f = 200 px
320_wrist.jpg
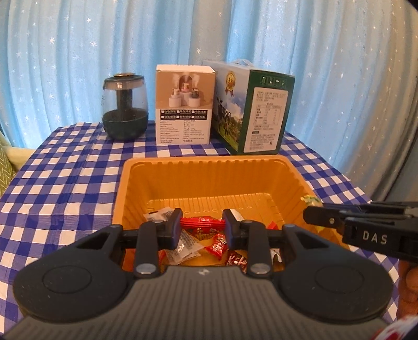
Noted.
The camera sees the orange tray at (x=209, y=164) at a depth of 30.2 cm.
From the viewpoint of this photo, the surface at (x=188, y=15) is 57.9 cm away.
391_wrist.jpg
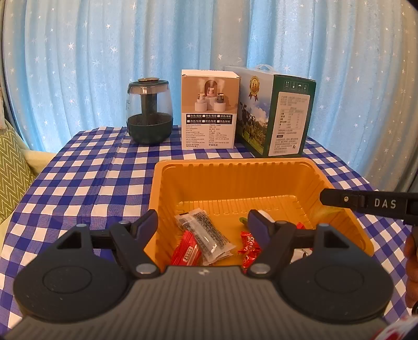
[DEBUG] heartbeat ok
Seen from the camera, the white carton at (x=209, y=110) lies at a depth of 44.4 cm.
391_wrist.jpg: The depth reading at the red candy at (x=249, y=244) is 23.1 cm.
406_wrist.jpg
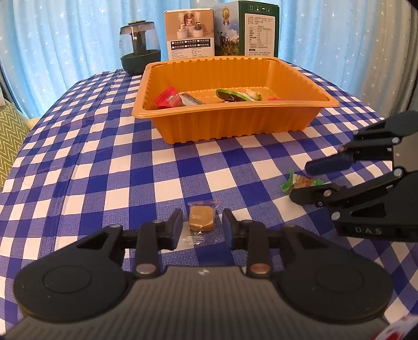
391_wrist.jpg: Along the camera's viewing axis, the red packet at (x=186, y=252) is 18.3 cm out.
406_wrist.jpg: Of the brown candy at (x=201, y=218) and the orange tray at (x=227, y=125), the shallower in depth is the brown candy.
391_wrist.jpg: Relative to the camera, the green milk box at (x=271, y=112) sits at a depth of 38.1 cm.
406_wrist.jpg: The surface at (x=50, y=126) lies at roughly 31.8 cm from the camera.
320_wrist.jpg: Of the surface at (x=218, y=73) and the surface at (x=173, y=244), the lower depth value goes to the surface at (x=173, y=244).
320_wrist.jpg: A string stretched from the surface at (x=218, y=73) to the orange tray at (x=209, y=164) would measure 28.6 cm.
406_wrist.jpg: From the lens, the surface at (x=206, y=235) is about 16.0 cm away.
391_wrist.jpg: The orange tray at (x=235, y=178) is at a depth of 31.2 cm.
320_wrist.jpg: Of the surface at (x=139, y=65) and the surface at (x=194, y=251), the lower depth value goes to the surface at (x=194, y=251).
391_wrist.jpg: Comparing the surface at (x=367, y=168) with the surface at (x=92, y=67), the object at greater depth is the surface at (x=367, y=168).
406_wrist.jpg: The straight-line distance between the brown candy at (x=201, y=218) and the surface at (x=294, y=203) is 9.7 cm.
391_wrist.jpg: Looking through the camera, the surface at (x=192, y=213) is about 27.5 cm away.
